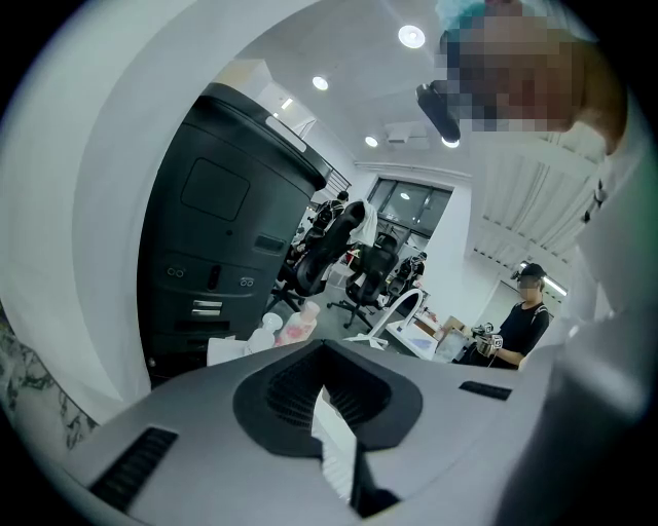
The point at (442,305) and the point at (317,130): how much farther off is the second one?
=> 1.15 metres, approximately.
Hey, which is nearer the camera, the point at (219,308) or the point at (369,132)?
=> That's the point at (219,308).
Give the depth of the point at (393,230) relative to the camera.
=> About 5.51 metres.
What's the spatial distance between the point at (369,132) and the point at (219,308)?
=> It's about 6.79 metres.
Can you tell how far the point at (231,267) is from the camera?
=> Roughly 0.45 metres from the viewpoint.
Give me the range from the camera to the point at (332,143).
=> Roughly 5.46 metres from the viewpoint.
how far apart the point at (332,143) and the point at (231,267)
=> 7.09 metres or so.
